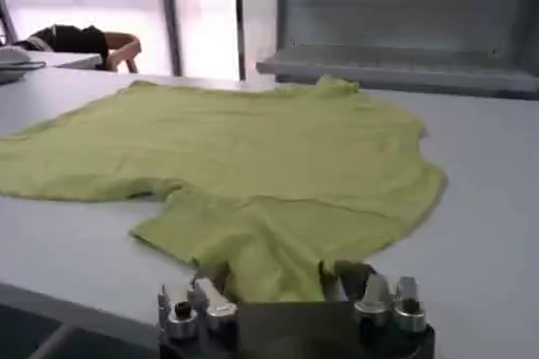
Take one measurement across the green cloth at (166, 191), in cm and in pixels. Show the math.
True size ~ 40.5 cm
Edge pixels: (8, 194), (441, 187)
Apparent size = sqrt((441 - 8)**2 + (194 - 187)**2) = 433 px
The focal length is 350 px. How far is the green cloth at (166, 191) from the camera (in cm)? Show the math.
Depth = focal length * true size / apparent size = 350 * 40.5 / 433 = 32.7 cm
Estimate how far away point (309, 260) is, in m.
0.231
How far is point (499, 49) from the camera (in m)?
1.309
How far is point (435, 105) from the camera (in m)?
0.572
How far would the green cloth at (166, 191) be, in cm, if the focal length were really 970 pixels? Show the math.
Depth = focal length * true size / apparent size = 970 * 40.5 / 433 = 90.7 cm
